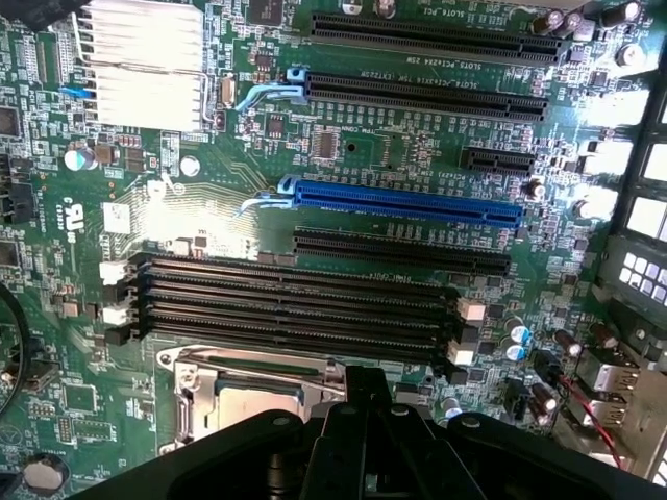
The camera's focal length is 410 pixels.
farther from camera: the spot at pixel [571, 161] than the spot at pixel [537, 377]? No.
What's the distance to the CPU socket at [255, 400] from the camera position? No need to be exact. 192 mm.
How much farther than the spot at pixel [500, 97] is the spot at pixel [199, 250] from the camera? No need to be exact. 32 mm.
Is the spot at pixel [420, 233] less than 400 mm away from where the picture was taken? Yes.
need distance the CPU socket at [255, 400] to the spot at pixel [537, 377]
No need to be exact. 133 mm.
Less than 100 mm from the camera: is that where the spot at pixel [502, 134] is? No.
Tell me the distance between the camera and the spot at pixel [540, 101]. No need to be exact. 147 mm.
